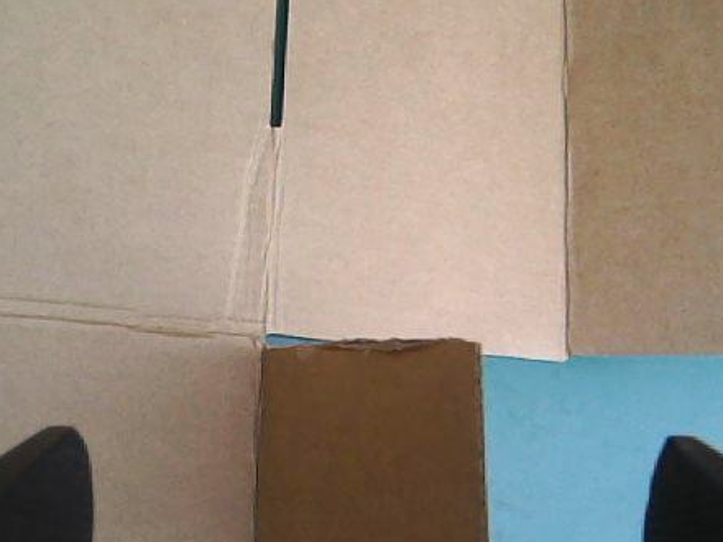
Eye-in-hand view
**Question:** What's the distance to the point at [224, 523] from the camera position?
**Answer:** 8.4 inches

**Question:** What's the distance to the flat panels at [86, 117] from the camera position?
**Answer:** 8.4 inches

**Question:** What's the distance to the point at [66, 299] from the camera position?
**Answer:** 8.0 inches

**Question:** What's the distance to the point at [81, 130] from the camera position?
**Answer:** 8.3 inches

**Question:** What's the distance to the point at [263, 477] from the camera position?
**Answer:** 8.5 inches

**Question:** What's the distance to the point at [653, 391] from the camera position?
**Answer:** 11.1 inches

